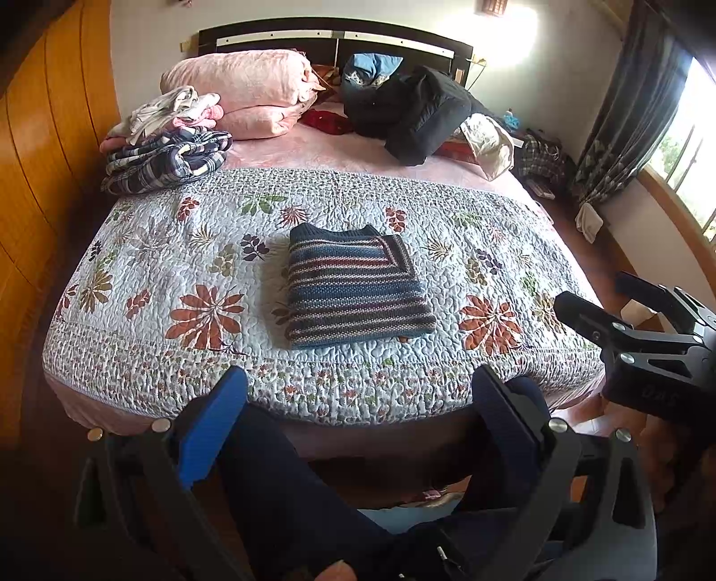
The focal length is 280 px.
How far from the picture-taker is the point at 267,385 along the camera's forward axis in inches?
16.24

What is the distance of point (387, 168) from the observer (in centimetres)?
90.0

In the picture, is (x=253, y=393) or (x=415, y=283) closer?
(x=253, y=393)

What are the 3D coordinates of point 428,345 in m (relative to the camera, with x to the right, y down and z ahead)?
(0.132, 0.101, 0.516)

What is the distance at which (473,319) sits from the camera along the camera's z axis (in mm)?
560

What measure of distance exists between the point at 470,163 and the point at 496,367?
935 millimetres

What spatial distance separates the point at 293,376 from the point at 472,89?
2319 millimetres

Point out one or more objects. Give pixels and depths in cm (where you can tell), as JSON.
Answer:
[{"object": "dark headboard", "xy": [336, 38]}, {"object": "cream bag", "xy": [490, 141], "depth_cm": 91.6}]

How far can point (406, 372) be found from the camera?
0.470m

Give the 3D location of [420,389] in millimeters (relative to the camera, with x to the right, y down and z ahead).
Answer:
(105, 166, 452)

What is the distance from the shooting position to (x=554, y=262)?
73.7cm

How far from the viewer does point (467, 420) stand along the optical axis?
0.589 meters

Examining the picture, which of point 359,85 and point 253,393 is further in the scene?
point 359,85

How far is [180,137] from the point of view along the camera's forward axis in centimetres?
62.1

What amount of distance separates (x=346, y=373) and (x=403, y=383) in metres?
0.101

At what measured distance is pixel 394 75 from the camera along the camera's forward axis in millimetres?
929

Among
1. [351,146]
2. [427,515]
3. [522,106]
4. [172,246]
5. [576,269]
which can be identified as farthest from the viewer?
[522,106]

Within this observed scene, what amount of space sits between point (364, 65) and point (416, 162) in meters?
0.930
